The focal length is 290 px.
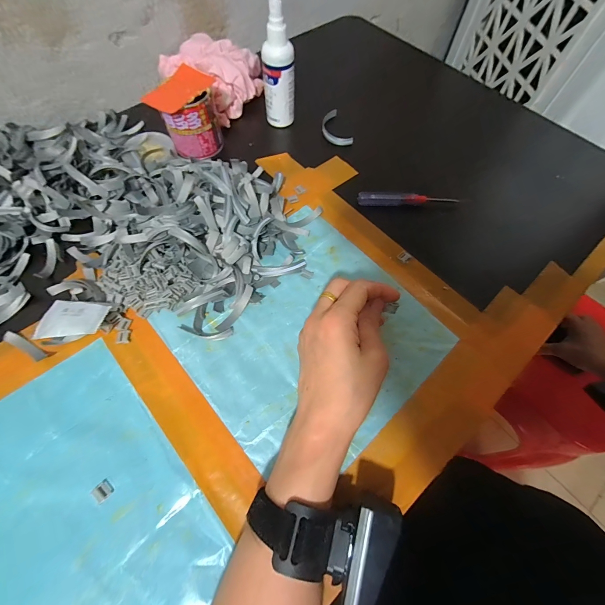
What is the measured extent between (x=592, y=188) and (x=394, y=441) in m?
0.510

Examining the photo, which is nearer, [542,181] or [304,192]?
[304,192]

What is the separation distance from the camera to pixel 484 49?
0.659 metres

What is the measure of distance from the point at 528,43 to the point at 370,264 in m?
0.613

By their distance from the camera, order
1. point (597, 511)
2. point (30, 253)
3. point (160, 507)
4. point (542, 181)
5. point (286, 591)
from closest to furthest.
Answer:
point (286, 591), point (160, 507), point (30, 253), point (542, 181), point (597, 511)

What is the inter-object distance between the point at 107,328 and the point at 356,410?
246 millimetres

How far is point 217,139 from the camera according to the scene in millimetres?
387

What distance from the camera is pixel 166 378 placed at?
0.271m

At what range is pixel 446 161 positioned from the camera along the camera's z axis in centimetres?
58.8

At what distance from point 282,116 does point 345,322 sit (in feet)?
1.117

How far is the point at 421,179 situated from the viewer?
2.114ft

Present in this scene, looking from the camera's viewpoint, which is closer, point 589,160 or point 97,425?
point 97,425

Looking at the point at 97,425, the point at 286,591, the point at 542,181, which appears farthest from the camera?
the point at 542,181

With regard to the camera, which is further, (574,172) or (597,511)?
(597,511)

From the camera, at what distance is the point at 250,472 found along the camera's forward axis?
0.796ft

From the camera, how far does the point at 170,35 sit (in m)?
0.413

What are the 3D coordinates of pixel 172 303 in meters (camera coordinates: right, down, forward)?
(-0.131, 0.001, 0.298)

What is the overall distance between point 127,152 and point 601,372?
76.4 centimetres

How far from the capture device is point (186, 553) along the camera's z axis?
217 millimetres

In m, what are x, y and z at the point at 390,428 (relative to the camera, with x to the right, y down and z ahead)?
(0.078, 0.111, 0.260)

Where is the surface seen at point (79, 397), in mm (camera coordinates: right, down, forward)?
(-200, 85, 263)

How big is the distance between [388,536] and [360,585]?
33 mm

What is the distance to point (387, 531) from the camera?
195mm
